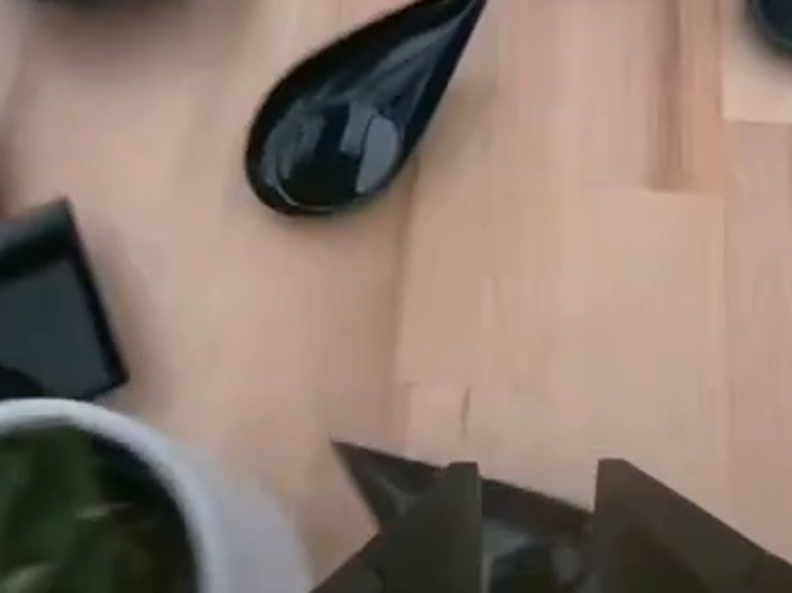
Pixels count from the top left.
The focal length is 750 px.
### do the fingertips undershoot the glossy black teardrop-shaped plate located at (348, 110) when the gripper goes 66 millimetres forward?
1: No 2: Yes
2: Yes

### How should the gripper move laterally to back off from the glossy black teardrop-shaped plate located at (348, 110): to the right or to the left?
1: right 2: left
1: right

